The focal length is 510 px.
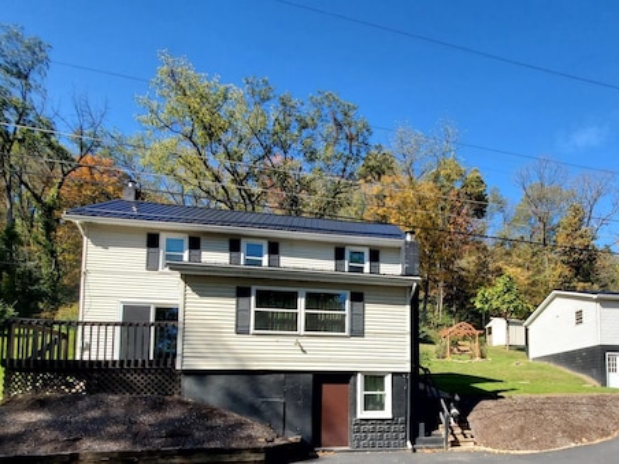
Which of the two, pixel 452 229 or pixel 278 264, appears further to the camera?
pixel 452 229

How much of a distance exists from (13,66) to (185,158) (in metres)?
12.0

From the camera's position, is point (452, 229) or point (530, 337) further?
point (452, 229)

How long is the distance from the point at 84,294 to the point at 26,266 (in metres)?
17.8

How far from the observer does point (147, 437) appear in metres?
12.1

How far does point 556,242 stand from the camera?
127 ft

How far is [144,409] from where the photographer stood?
13326 mm

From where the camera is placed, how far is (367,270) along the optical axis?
18273 millimetres

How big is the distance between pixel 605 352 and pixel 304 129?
2451 cm

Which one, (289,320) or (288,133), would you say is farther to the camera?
(288,133)

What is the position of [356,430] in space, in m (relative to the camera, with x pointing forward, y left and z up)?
(14.47, -1.35, -5.62)

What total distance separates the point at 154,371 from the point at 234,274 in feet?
11.0

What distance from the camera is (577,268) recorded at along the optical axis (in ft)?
128

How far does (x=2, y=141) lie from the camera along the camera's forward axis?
34461 millimetres

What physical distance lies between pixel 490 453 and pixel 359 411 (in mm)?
3802

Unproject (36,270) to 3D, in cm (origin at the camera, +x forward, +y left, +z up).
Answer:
(3283, 1639, -231)

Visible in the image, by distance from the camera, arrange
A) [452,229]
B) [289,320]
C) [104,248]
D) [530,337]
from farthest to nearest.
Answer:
[452,229], [530,337], [104,248], [289,320]

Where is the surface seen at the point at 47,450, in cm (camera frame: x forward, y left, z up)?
(1140, 547, -461)

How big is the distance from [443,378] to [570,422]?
7694 millimetres

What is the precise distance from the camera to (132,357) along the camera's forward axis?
15.4m

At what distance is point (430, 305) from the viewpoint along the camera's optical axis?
139 feet

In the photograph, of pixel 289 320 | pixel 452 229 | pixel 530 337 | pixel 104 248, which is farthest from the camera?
pixel 452 229

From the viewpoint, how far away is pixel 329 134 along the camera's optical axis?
38944 mm
